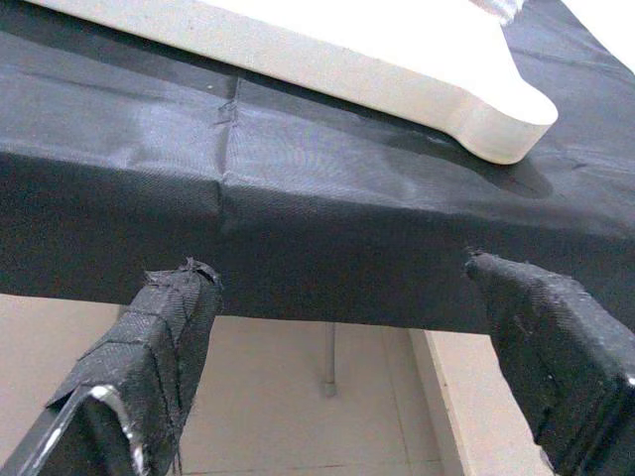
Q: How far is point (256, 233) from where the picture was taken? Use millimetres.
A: 206 mm
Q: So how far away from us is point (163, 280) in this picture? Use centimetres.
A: 8.4 cm
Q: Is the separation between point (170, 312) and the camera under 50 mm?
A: no
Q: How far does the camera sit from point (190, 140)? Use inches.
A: 8.2 in
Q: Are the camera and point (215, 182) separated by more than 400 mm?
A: no
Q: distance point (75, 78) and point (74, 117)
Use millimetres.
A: 33 mm
